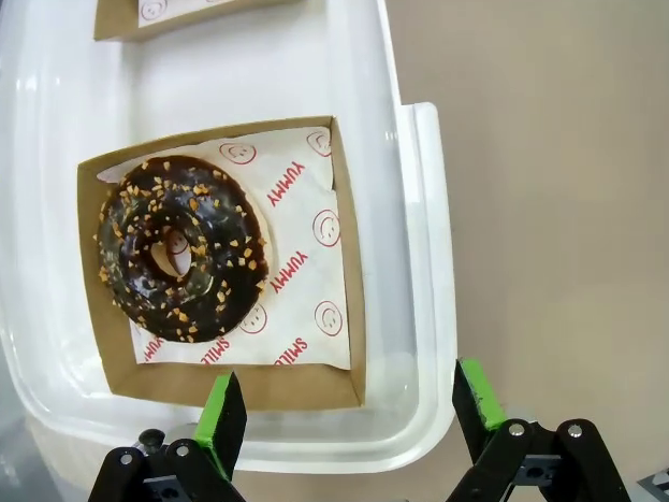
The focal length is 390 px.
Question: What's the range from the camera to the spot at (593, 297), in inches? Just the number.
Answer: 7.3

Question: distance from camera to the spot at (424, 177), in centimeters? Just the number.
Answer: 16.6

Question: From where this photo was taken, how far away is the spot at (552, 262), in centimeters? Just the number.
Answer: 18.6

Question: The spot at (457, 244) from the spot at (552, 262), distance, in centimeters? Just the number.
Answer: 5.5

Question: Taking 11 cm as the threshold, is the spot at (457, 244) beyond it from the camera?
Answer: yes

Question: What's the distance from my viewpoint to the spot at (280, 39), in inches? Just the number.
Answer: 7.1

